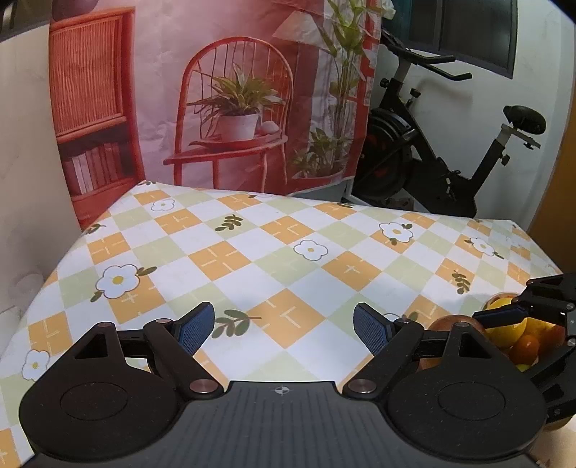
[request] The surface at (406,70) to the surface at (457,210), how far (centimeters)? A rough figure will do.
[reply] About 72 cm, straight-line.
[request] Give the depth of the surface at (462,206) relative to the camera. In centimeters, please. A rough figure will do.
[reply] The surface at (462,206) sits about 105 cm away.
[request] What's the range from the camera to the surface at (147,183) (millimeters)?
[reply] Maybe 477 mm.
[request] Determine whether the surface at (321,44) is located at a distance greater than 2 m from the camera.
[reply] No
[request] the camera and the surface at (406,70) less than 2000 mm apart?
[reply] Yes
